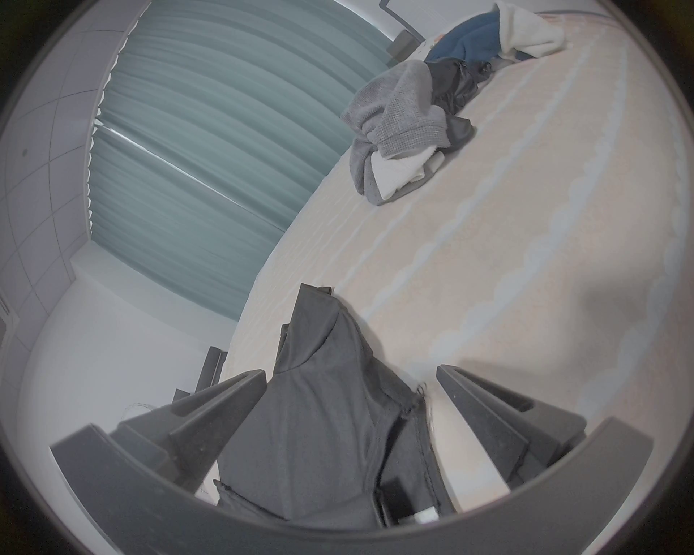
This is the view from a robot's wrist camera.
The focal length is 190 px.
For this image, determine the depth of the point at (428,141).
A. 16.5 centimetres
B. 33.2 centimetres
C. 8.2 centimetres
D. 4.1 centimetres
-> A.
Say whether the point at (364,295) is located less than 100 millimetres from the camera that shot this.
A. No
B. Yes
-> A.
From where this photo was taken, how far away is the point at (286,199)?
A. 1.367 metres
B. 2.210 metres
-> A.
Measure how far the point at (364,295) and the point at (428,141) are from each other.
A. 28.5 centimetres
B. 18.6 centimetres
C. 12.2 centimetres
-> B.
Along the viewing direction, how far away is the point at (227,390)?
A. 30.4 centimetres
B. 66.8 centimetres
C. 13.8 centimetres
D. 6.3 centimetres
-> D.
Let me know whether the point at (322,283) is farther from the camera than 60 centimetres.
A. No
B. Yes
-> A.
